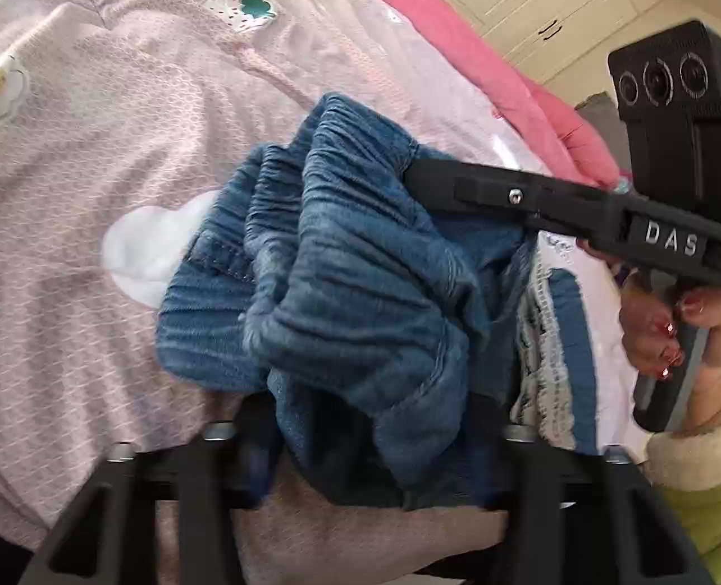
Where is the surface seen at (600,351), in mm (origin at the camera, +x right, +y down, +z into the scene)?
(366, 93, 431)

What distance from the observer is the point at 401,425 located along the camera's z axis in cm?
7.8

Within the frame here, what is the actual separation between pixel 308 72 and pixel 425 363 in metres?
0.260

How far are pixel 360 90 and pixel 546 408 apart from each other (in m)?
0.304

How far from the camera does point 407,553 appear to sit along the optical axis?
148mm

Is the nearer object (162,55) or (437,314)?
(437,314)

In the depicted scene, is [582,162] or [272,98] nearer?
[272,98]

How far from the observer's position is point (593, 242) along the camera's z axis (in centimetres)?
8.5

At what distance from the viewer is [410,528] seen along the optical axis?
14.7 cm

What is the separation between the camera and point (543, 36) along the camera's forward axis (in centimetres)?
196.7

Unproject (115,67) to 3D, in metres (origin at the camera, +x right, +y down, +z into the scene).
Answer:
(-0.120, -0.109, 0.109)

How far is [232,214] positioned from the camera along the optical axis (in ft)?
0.332

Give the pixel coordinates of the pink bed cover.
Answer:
(59, 263)

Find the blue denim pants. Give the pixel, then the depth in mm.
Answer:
[356,285], 75 mm

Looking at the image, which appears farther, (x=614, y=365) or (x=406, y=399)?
(x=614, y=365)

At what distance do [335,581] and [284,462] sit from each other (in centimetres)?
7.6

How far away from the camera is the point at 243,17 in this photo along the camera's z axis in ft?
0.668

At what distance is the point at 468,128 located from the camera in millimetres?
455

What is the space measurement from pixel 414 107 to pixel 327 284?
0.324m
